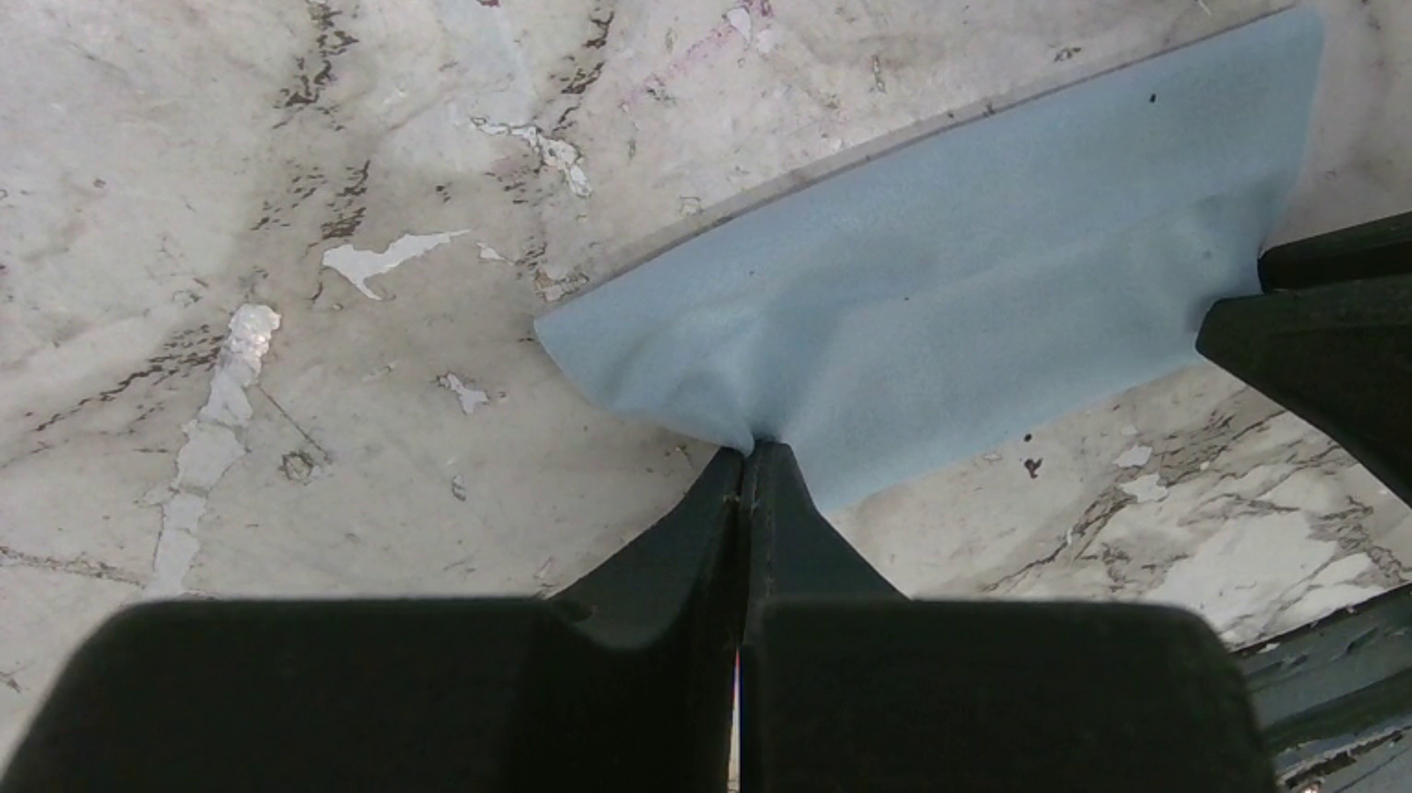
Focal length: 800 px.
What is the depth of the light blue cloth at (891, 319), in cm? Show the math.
Real size ≈ 13.0 cm
Opposite edges: (650, 418), (1302, 151)
Size in pixels = √((1302 - 650)² + (418 - 151)²) = 705 px
Distance = focal length × real size / size in pixels = 800 × 13.0 / 705 = 14.8 cm
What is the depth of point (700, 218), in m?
0.129
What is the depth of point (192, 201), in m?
0.111
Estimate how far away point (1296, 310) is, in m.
0.133
